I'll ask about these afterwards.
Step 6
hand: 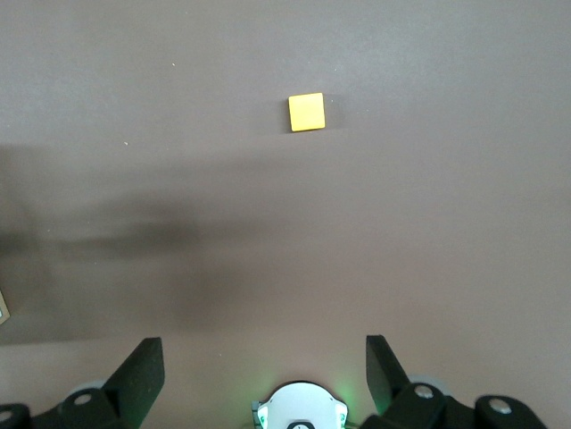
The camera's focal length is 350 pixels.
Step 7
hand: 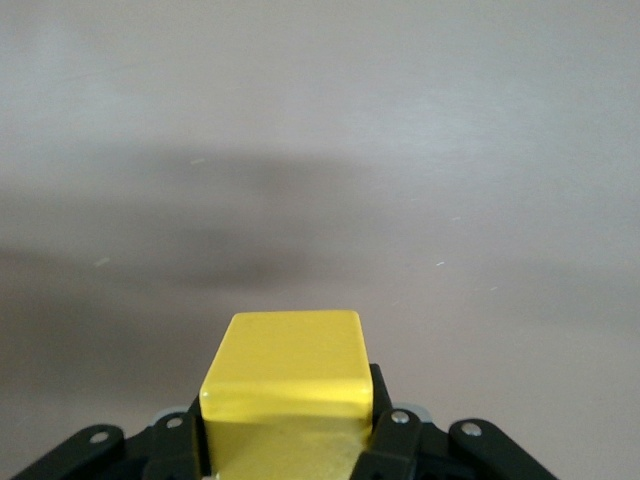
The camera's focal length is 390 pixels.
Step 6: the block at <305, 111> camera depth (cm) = 51.8
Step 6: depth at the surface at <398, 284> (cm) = 63.6
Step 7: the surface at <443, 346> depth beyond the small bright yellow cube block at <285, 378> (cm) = 27.1
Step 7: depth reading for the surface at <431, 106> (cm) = 34.3
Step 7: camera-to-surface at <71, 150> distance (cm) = 37.9
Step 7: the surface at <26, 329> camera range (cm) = 42.8
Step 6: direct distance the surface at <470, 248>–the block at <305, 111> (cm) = 38.0
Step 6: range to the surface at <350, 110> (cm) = 55.0
